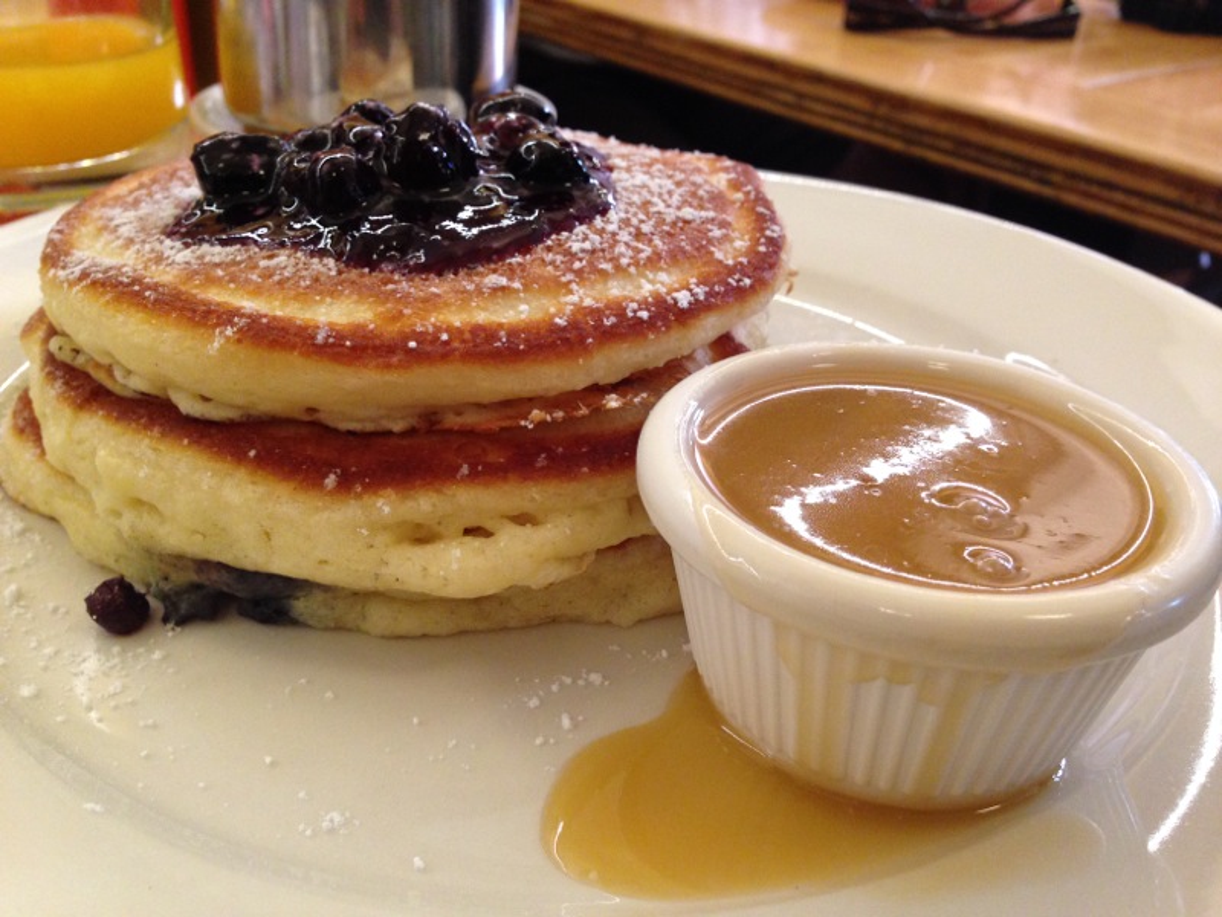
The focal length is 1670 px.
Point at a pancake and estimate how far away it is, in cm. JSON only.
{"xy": [408, 320], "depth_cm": 23.3}
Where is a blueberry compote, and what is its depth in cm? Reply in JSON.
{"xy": [402, 185], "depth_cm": 25.1}
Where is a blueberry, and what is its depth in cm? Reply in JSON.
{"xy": [237, 167], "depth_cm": 25.7}
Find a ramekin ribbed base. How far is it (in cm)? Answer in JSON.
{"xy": [886, 708], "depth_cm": 21.0}
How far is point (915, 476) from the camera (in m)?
0.218
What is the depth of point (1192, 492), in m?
0.215
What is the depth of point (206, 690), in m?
0.233
